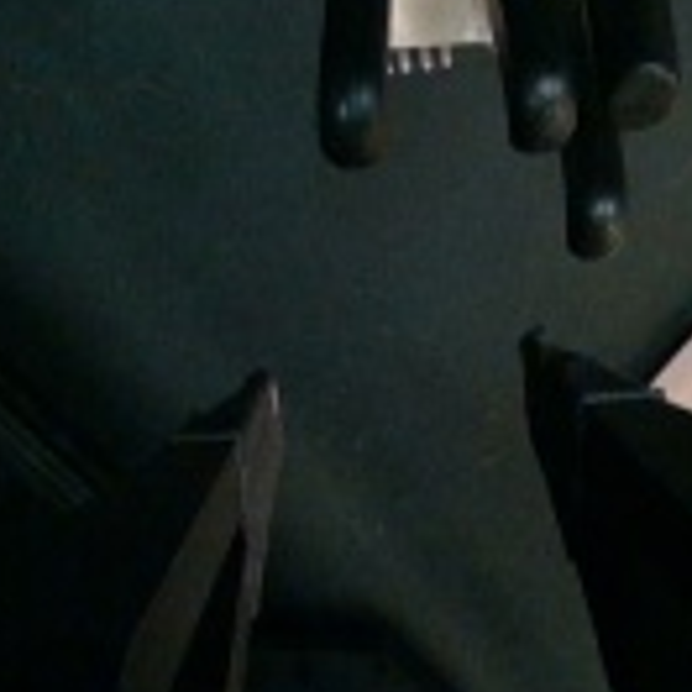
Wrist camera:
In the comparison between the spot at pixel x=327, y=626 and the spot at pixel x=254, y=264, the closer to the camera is the spot at pixel x=254, y=264.
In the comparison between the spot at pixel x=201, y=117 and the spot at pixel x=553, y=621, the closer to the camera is the spot at pixel x=201, y=117.
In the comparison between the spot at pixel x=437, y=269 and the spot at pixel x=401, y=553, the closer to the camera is the spot at pixel x=437, y=269.
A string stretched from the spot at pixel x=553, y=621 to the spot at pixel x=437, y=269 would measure 17 cm.
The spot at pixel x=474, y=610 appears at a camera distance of 43 cm.
